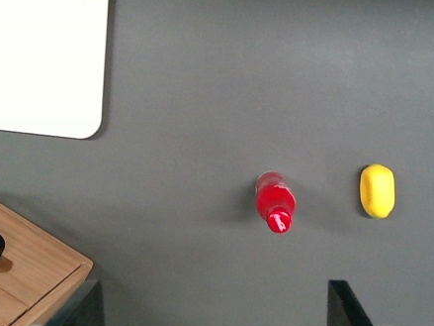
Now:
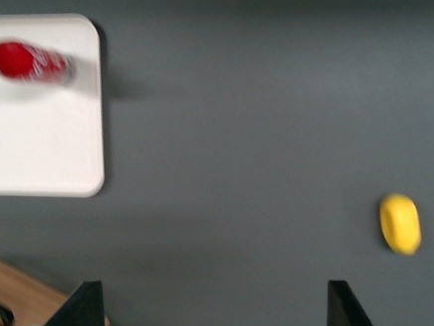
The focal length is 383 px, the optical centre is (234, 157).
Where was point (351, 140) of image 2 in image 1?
[340, 109]
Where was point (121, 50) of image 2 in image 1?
[129, 0]
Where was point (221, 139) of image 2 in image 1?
[219, 96]
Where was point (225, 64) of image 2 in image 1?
[229, 25]
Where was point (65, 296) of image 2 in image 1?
[53, 236]
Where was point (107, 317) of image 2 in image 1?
[92, 260]
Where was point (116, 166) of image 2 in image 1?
[114, 114]
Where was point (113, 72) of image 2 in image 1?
[119, 21]
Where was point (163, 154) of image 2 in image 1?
[161, 105]
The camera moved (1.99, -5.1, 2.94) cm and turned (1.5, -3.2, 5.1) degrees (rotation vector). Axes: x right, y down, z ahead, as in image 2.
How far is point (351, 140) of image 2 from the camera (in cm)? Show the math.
In image 1: (340, 109)
Lens distortion: small
With the camera's turn undone = (340, 109) rotated by (-1.5, 3.2, -5.1) degrees = (359, 108)
Shift in y = 108 - 140 = -32 px
Pixels from centre = 108 - 157 = -49 px
Depth = (focal length * move down - pixels from centre * move ahead) / shift = (383 * (-5.1) - (-49) * 2.94) / (-32) = (-1953.3 - (-144.06)) / (-32) = -1809.24 / (-32) = 56.5 cm
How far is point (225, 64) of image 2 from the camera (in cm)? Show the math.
In image 1: (229, 25)
Lens distortion: small
With the camera's turn undone = (229, 25) rotated by (-1.5, 3.2, -5.1) degrees = (239, 36)
Shift in y = 36 - 64 = -28 px
Pixels from centre = 36 - 157 = -121 px
Depth = (focal length * move down - pixels from centre * move ahead) / shift = (383 * (-5.1) - (-121) * 2.94) / (-28) = (-1953.3 - (-355.74)) / (-28) = -1597.56 / (-28) = 57.1 cm
